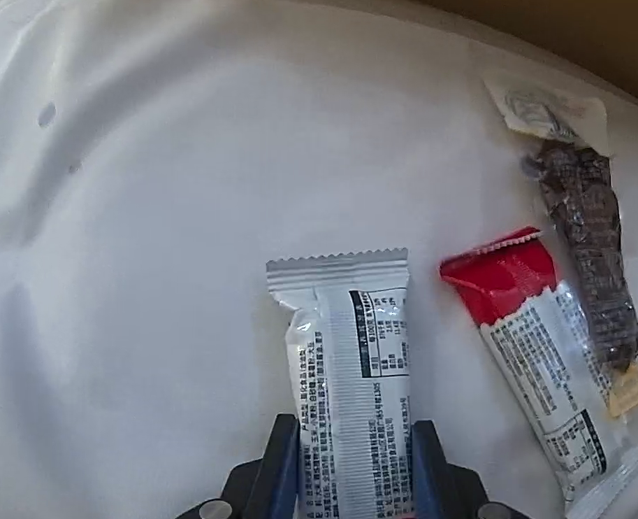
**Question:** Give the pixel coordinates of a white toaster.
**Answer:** white toaster not found

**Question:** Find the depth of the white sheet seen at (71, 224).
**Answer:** about 13.8 cm

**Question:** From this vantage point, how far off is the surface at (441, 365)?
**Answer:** about 12.8 cm

